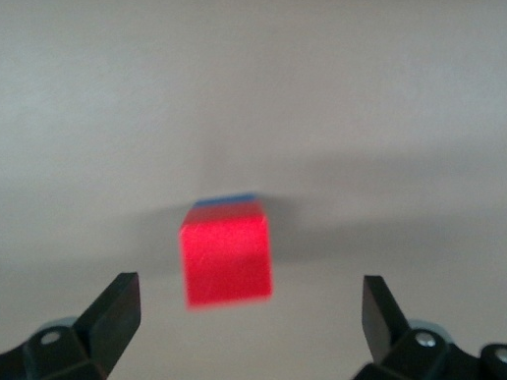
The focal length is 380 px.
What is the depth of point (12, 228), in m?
0.30
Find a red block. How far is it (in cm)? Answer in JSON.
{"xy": [224, 236], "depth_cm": 22.2}
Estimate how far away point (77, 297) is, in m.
0.30
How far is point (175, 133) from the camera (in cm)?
30.6
